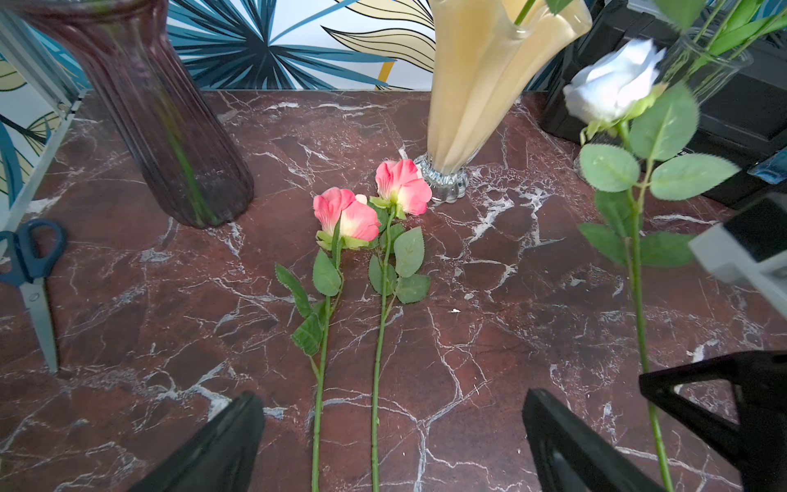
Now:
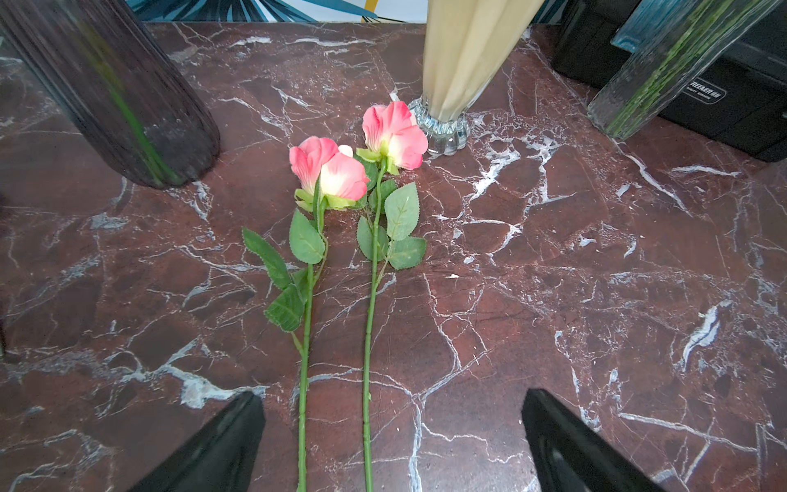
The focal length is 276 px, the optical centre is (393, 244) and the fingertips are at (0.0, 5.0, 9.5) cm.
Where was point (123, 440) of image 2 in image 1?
[154, 453]
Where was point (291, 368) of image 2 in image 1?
[307, 392]
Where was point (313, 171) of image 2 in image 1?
[334, 216]
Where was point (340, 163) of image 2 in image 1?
[357, 209]
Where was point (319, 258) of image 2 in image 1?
[335, 291]
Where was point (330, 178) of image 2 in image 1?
[347, 222]
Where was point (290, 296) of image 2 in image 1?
[312, 324]
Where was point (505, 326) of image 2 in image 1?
[503, 359]
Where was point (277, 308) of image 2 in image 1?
[301, 333]
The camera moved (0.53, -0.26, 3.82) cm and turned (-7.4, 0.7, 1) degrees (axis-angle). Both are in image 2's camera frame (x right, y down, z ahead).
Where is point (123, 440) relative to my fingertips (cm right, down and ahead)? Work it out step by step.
Match in image 1: (154, 453)
Lens distortion: small
Corrected for the turn = (154, 453) rotated by (7.4, -0.7, -1) degrees = (171, 407)
Disparity in x = 171 − 123 = 48 px
Pixels from centre = 171 − 393 = -222 px
Depth = (focal length × move right − pixels from centre × move ahead) ÷ disparity = (276 × 0.53 − (-222) × 3.82) ÷ 48 = (146.28 − (-848.04)) ÷ 48 = 994.32 ÷ 48 = 20.7 cm
Right of the camera ≈ -20.3 cm
Down from the camera ≈ 13.8 cm
Offset = (right, down, depth) − fingertips = (-20.3, 13.8, 20.7) − (0.0, 5.0, 9.5) = (-20.3, 8.8, 11.2) cm
Between the fingers? no
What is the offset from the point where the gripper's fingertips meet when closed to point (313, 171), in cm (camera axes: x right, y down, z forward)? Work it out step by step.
Match in image 1: (334, 216)
Lens distortion: small
Corrected for the turn = (334, 216) rotated by (7.4, -0.7, -1) degrees = (328, 180)
Disparity in x = 328 − 313 = 15 px
Pixels from centre = 328 − 393 = -65 px
Depth = (focal length × move right − pixels from centre × move ahead) ÷ disparity = (276 × 0.53 − (-65) × 3.82) ÷ 15 = (146.28 − (-248.3)) ÷ 15 = 394.58 ÷ 15 = 26.3 cm
Right of the camera ≈ -7.6 cm
Down from the camera ≈ -6.5 cm
Offset = (right, down, depth) − fingertips = (-7.6, -6.5, 26.3) − (0.0, 5.0, 9.5) = (-7.6, -11.5, 16.8) cm
Between the fingers? no
